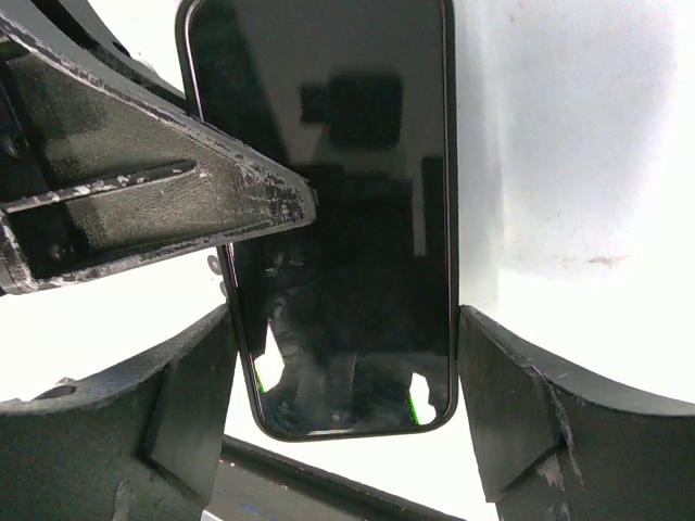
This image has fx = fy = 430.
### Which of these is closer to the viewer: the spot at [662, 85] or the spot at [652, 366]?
The spot at [662, 85]

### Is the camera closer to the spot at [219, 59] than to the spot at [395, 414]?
Yes

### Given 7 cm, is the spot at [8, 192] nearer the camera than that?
No

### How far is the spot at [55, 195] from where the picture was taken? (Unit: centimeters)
Roughly 11.3 cm

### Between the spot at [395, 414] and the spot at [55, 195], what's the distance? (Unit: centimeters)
Roughly 12.4 cm

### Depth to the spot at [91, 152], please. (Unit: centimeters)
Roughly 11.6 cm

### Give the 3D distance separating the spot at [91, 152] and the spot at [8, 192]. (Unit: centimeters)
Roughly 2.2 cm

